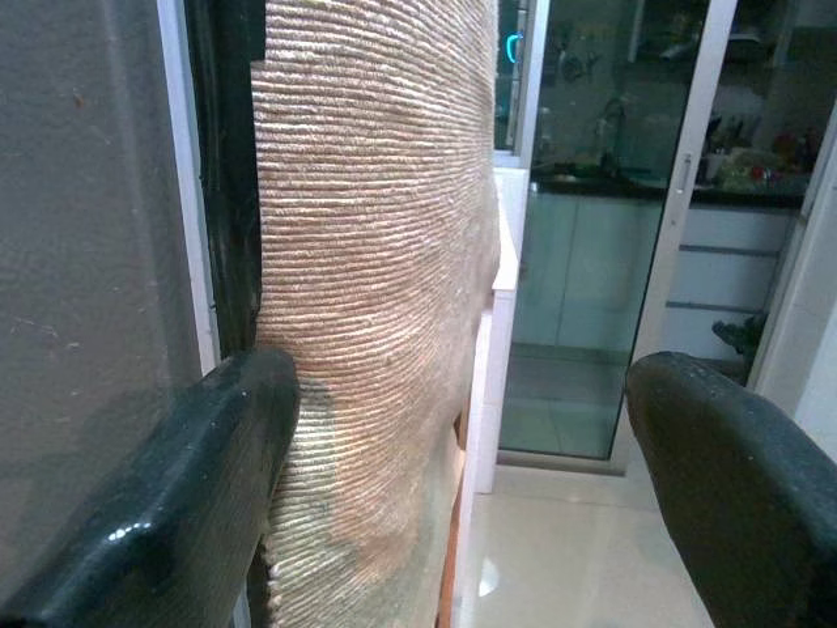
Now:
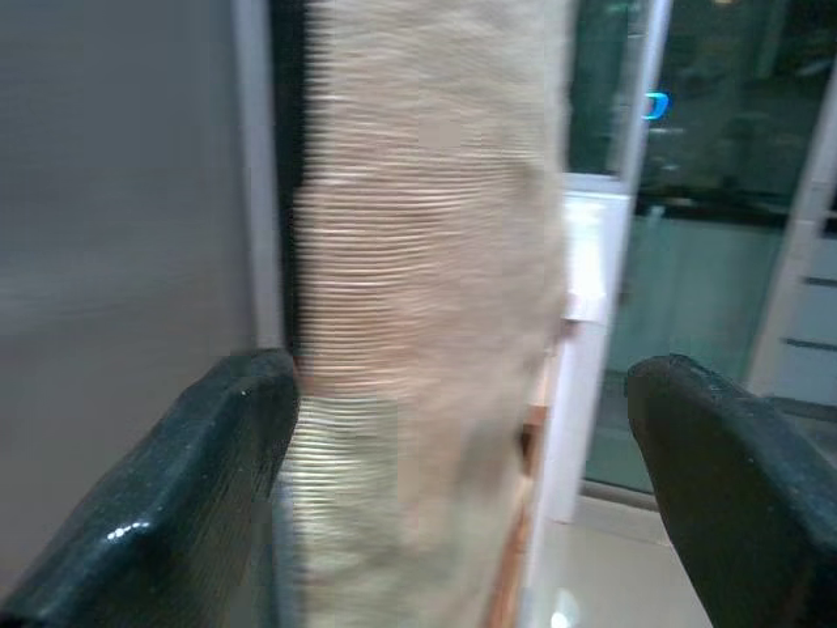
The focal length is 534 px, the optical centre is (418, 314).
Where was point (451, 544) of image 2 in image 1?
[423, 525]
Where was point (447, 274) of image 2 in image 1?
[424, 195]
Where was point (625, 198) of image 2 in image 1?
[523, 172]
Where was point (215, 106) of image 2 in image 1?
out of view
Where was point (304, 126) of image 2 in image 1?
out of view
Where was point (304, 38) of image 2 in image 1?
out of view
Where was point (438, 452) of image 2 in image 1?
[415, 417]
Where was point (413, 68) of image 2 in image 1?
out of view
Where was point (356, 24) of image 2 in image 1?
out of view
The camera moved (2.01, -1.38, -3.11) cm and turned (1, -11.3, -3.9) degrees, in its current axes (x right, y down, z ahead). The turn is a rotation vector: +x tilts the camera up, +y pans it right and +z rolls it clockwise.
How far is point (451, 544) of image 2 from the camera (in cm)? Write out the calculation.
In image 1: (423, 525)
Lens distortion: small
Without the rotation = (423, 525) rotated by (-1, 11.3, 3.9) degrees = (515, 544)
Parallax in x = 515 − 451 = 64 px
Pixels from centre = 515 − 418 = 97 px
Depth = (focal length × move right − pixels from centre × move ahead) / parallax = (534 × 2.01 − 97 × (-3.11)) / 64 = (1073.34 − (-301.67)) / 64 = 1375.01 / 64 = 21.5 cm
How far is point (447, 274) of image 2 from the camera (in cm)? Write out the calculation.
In image 1: (424, 195)
Lens distortion: small
Without the rotation = (424, 195) rotated by (-1, 11.3, 3.9) degrees = (539, 206)
Parallax in x = 539 − 447 = 92 px
Pixels from centre = 539 − 418 = 121 px
Depth = (focal length × move right − pixels from centre × move ahead) / parallax = (534 × 2.01 − 121 × (-3.11)) / 92 = (1073.34 − (-376.31)) / 92 = 1449.65 / 92 = 15.8 cm
